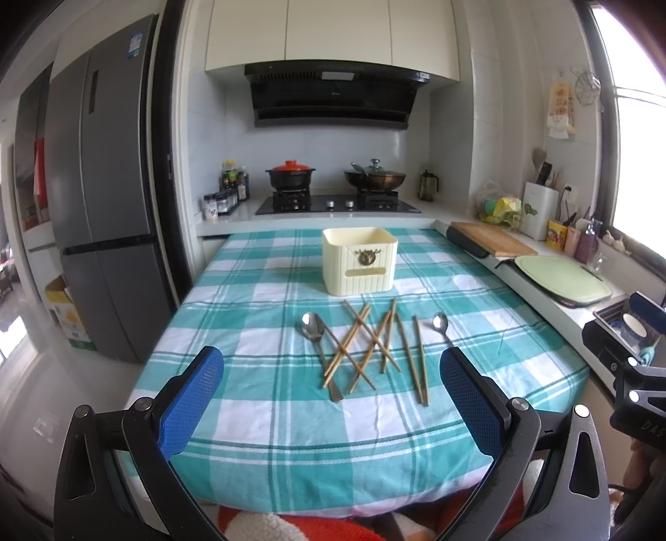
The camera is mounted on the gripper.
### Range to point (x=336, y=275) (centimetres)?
57.6 cm.

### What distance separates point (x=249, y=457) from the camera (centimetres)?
24.9 cm.

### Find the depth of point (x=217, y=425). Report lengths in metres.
0.285 m.

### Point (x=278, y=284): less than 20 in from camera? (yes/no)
No.

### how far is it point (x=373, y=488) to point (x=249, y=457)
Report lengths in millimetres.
154 mm.

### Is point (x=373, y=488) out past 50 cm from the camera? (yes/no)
No.

